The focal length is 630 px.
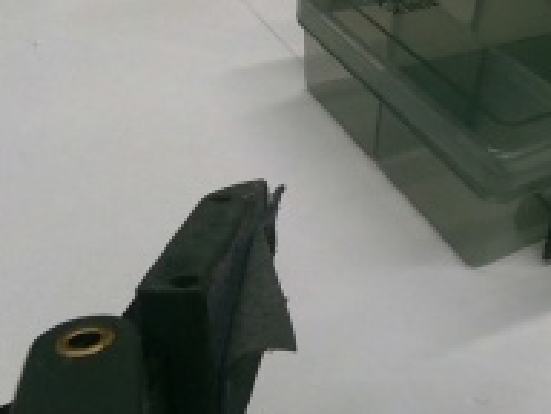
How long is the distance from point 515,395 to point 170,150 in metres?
0.156

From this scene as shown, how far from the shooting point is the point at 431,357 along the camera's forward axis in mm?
180

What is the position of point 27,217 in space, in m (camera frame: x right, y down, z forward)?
(-0.085, 0.003, 0.228)

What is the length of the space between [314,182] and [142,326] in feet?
0.549

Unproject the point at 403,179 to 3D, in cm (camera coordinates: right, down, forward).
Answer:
(4.8, -1.0, 22.6)

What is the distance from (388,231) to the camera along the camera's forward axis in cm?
21.7

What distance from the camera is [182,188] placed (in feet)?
0.776

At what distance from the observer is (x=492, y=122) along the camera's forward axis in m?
0.182

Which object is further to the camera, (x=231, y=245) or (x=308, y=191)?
(x=308, y=191)

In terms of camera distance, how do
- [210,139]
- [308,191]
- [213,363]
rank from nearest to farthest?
[213,363], [308,191], [210,139]

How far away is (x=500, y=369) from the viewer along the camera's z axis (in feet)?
0.577

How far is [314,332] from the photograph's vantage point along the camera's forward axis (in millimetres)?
188

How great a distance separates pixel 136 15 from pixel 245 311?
28.4 centimetres

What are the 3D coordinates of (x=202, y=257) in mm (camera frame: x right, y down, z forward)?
(-9, 6, 79)

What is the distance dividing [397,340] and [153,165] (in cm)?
11.7

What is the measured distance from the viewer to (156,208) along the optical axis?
0.229m

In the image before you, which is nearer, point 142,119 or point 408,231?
point 408,231

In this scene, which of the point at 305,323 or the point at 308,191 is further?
the point at 308,191

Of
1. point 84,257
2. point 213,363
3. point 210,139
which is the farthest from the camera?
point 210,139

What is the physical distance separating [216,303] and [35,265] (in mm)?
152

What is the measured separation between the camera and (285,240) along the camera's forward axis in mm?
215

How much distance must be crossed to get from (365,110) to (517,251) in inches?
3.06

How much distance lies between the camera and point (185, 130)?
0.861 ft
